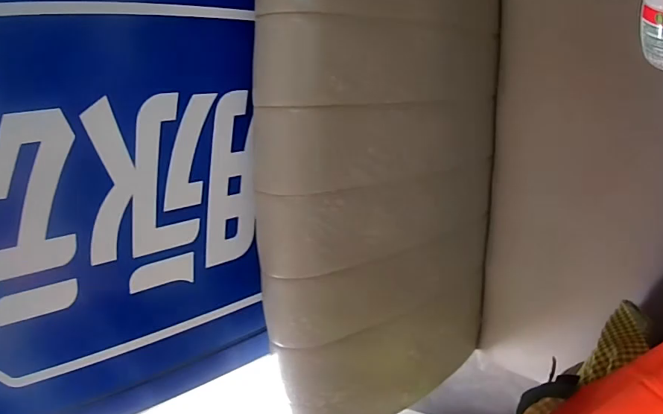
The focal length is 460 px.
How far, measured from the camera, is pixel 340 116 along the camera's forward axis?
0.591 metres

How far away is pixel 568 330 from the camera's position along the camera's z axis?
0.855 m

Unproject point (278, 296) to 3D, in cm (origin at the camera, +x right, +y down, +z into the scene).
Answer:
(-8.0, 13.2, 66.5)

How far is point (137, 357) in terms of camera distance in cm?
61.0

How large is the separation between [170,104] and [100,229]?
0.187 meters

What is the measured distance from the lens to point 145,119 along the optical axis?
554mm

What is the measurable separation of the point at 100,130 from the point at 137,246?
0.537 ft

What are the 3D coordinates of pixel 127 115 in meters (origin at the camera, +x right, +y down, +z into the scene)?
(-0.265, -0.107, 0.533)

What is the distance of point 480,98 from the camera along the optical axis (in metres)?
0.758

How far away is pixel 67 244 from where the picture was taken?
20.18 inches

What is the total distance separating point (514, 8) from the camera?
753 millimetres

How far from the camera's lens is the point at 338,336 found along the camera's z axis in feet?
2.259

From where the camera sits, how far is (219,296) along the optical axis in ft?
2.298

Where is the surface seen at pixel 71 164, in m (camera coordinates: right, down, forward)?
(-0.324, -0.041, 0.495)

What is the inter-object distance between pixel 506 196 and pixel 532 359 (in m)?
0.383
